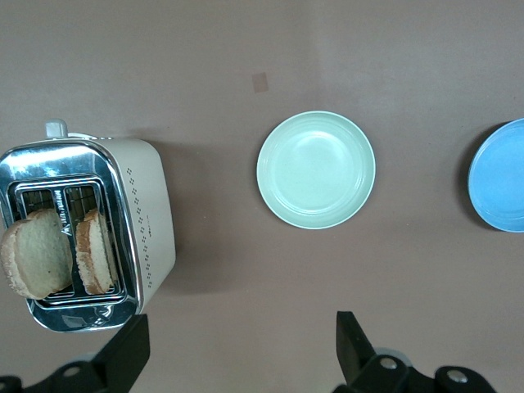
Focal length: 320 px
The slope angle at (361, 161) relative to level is 19 deg.
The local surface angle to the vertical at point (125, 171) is 4 deg.
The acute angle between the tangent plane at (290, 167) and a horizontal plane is 2 deg.
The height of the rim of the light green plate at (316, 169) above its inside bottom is 1.5 cm.
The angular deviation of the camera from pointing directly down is 11 deg.
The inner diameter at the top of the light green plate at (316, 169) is 18.5 cm.
